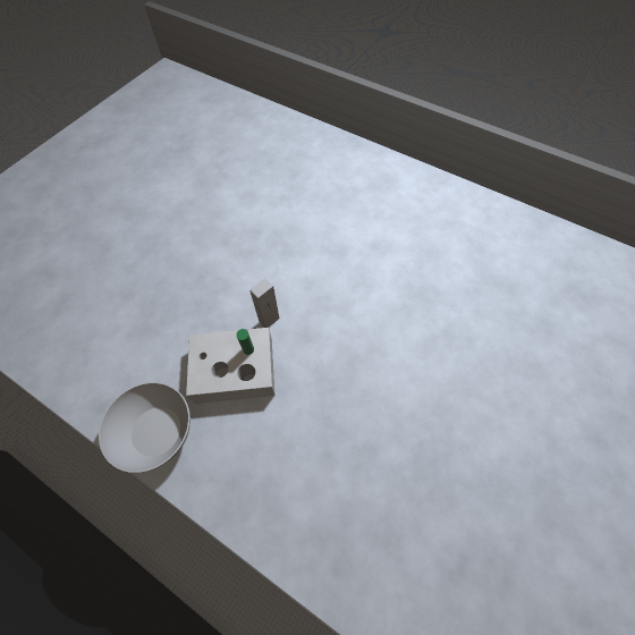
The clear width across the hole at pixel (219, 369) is 3 cm.
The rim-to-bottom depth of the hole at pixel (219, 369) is 3 cm.
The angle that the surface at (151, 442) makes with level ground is 0 deg.
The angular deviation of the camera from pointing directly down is 28 deg.
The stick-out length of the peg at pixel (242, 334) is 6 cm.
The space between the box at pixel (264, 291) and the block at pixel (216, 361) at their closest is 2 cm.
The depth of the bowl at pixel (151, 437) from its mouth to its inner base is 5 cm.
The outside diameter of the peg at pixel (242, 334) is 2 cm.
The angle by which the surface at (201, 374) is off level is 0 deg.
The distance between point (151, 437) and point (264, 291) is 29 cm.
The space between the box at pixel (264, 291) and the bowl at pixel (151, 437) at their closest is 18 cm.
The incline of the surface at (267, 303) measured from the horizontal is 90 deg.
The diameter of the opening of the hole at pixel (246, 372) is 3 cm.
